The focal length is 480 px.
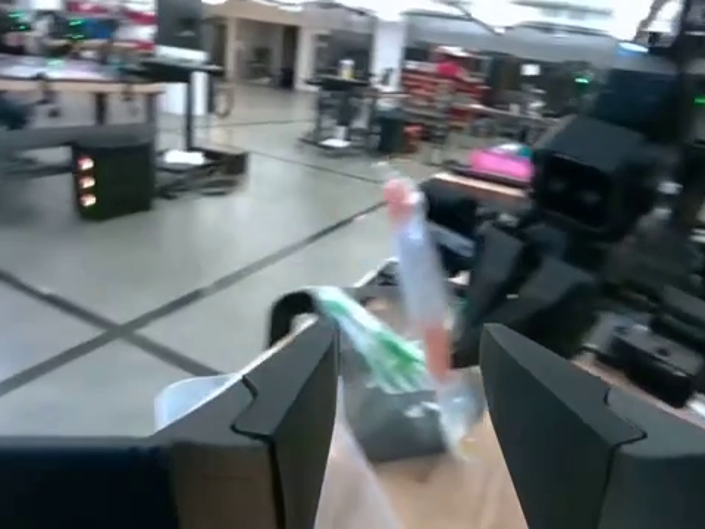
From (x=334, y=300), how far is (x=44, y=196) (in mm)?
3842

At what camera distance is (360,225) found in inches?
153.41

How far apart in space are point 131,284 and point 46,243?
0.77 metres

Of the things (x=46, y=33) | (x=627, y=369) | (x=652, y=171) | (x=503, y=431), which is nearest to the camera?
(x=503, y=431)

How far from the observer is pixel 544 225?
26.5cm

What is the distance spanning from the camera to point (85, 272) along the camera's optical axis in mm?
2568

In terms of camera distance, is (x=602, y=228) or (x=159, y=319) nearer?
(x=602, y=228)

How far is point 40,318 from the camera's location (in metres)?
2.11

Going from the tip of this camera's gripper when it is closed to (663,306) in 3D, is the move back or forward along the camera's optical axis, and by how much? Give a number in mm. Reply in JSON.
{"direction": "forward", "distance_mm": 114}

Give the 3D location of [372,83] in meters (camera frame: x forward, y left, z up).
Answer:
(5.746, -0.244, 2.189)

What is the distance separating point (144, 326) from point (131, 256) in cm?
83.4

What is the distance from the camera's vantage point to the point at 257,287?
2650 millimetres

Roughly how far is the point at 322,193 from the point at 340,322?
4.26 m

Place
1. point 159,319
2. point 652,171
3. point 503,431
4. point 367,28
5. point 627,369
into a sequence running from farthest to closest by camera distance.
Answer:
point 367,28 > point 159,319 > point 627,369 > point 652,171 > point 503,431

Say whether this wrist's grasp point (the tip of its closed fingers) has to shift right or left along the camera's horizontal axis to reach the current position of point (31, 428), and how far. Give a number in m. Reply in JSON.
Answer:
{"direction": "left", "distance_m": 1.024}

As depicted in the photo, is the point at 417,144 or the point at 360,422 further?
the point at 417,144

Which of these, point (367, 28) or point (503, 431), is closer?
point (503, 431)

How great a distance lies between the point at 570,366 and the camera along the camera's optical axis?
8.0 centimetres

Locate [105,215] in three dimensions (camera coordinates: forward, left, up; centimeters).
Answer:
(328.7, 168.3, 33.5)

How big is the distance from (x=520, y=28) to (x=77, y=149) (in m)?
4.64

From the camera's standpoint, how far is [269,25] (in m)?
5.89

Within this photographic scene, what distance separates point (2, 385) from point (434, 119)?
5003 mm

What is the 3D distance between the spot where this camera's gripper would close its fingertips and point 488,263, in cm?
15.9

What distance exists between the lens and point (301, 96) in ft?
20.32

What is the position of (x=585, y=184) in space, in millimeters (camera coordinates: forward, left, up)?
(236, -118, 41)

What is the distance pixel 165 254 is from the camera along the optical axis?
9.515 ft

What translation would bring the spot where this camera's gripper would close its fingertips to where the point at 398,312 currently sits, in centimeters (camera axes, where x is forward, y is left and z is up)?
(46.6, -4.3, -3.8)
